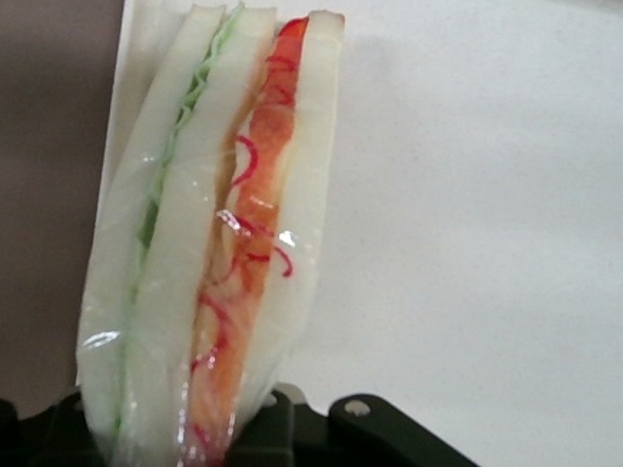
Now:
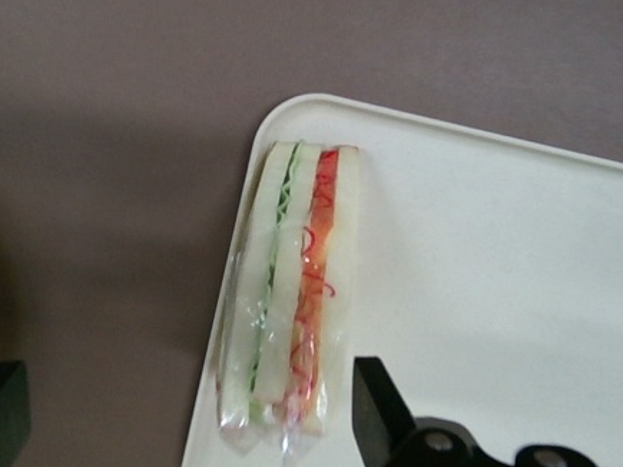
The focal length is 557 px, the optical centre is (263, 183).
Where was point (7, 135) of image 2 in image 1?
out of view
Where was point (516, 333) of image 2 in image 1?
[522, 262]
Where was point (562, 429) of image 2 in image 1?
[580, 386]
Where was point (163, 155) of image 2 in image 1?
out of view
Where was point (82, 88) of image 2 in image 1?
out of view
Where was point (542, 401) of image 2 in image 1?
[555, 352]
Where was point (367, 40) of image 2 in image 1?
out of view
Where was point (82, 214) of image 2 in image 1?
out of view
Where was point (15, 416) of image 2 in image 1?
on the gripper
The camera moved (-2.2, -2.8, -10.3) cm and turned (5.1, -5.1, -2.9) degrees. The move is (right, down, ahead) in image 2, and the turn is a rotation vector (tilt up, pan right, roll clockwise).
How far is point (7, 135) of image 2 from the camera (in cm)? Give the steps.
Match in image 1: out of view, so can't triangulate
Depth ≈ 32.6 cm
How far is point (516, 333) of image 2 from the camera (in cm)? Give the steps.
Match in image 1: (522, 262)
Lens distortion: small
Corrected for the turn = (522, 262) rotated by (-5.1, 5.1, 2.9) degrees = (585, 334)
Parallax in x = 585 - 516 = 69 px
Pixels from centre = 585 - 263 = 322 px
Depth = (focal length · move right - pixels from centre · move ahead) / parallax = (557 · (-2.2) - 322 · (-10.3)) / 69 = (-1225.4 - (-3316.6)) / 69 = 2091.2 / 69 = 30.3 cm
